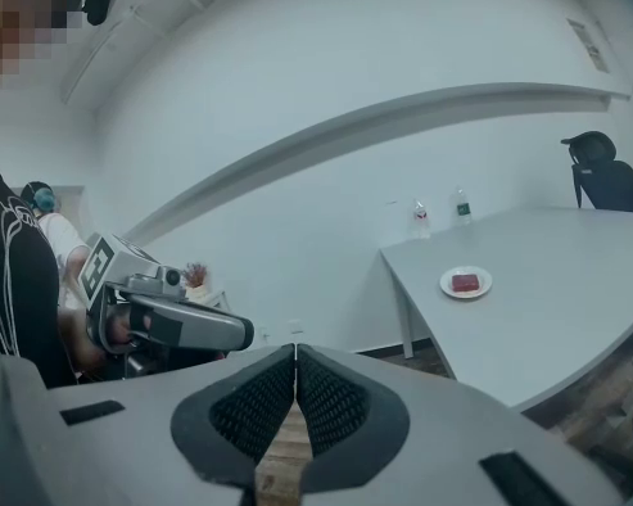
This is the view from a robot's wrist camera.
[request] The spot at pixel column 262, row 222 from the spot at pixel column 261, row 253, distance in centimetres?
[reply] 19.9
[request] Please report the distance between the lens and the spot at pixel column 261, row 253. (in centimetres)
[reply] 121.4
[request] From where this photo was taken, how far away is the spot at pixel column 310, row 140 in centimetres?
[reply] 102.9
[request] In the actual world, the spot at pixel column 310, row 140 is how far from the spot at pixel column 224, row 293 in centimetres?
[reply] 118.5
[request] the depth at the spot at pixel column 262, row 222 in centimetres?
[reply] 117.1
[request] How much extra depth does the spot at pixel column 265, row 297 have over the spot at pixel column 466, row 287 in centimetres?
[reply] 88.6
